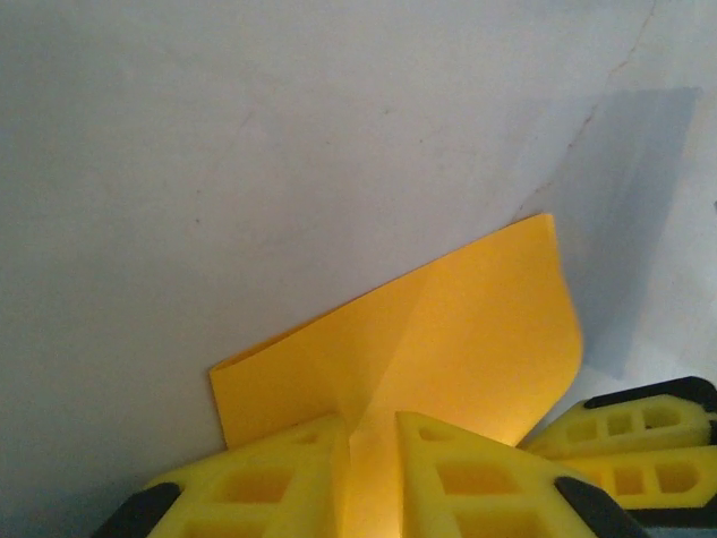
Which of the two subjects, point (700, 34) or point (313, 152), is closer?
point (313, 152)

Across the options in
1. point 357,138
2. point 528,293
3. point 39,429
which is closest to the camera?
point 39,429

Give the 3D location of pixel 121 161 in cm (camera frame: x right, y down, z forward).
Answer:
(-2.9, -1.3, 5.4)

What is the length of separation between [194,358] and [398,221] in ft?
0.148

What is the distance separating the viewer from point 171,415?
0.067 metres

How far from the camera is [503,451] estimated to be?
71 mm

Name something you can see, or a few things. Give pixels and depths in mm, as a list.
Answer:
- paper [447, 326]: 109 mm

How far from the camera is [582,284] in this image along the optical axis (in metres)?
0.157

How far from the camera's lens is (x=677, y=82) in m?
0.166

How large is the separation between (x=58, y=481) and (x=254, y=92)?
0.059 meters

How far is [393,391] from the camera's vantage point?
102mm

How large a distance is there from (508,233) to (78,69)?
0.098m

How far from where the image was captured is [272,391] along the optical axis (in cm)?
7.9

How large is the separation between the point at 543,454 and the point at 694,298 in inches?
8.16

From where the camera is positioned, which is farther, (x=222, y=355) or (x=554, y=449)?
(x=554, y=449)

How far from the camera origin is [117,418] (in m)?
0.062

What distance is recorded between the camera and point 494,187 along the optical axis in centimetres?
10.6

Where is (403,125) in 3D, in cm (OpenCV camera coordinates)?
(0.8, -2.7, 8.2)
